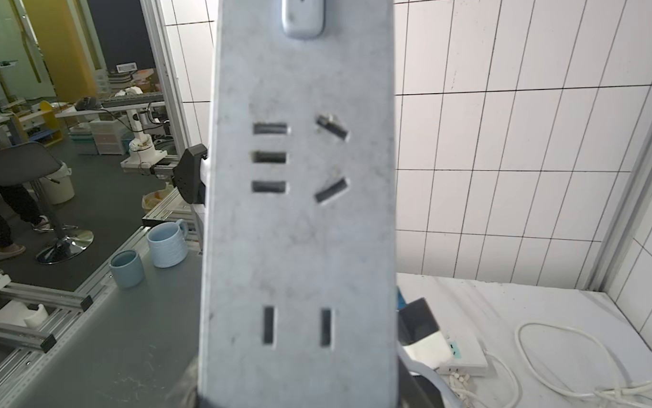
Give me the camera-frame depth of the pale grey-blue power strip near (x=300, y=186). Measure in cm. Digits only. 7.3
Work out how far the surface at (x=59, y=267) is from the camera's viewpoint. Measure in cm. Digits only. 187.8
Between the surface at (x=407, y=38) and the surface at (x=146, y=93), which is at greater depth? surface at (x=146, y=93)
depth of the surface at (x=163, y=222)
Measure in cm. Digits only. 104.3
